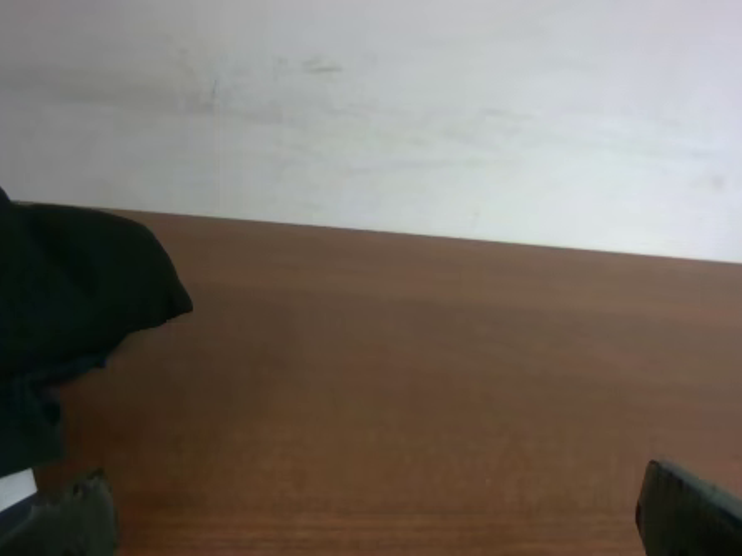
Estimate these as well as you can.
Could you estimate how far the black cloth at (4, 288) is from the fingertips of the gripper?
Answer: 8.7in.
